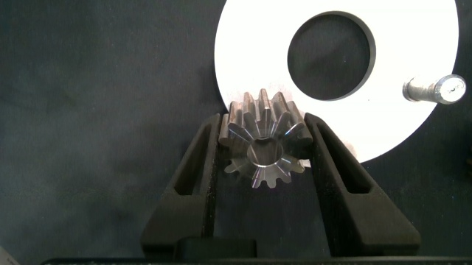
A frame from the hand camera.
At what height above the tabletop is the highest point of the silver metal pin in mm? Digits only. 33
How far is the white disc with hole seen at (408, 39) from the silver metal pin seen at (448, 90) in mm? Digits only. 38
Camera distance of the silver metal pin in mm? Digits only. 111
